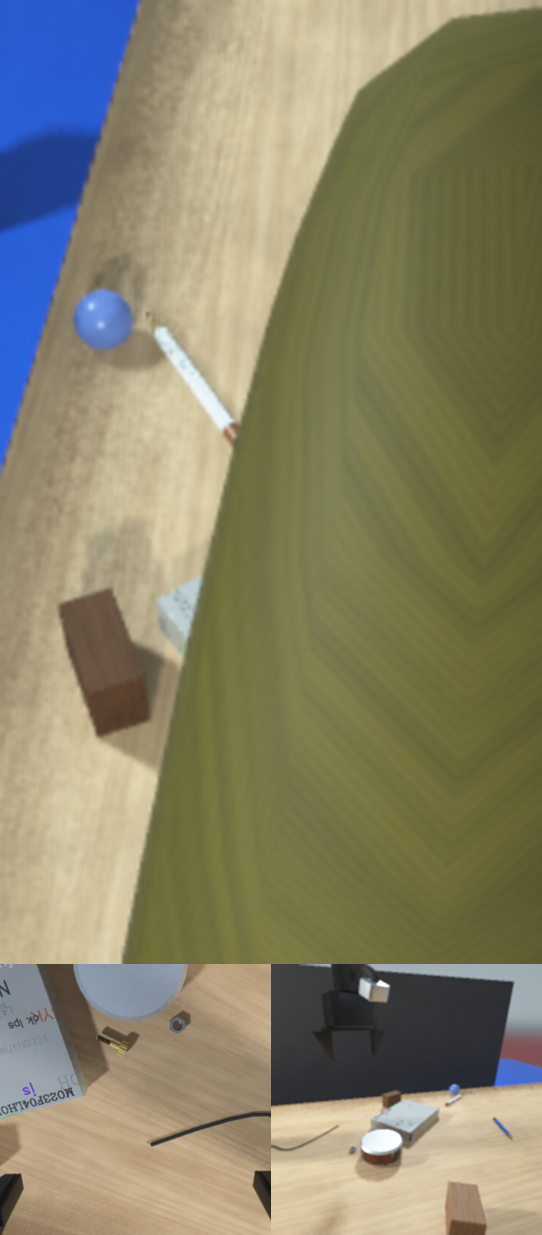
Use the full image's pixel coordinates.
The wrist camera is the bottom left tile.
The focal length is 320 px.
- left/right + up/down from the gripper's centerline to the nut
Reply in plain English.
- To center the nut on the tool axis, the gripper moves 0.039 m to the right and 0.025 m up.
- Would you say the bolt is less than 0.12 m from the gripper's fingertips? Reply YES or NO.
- NO.
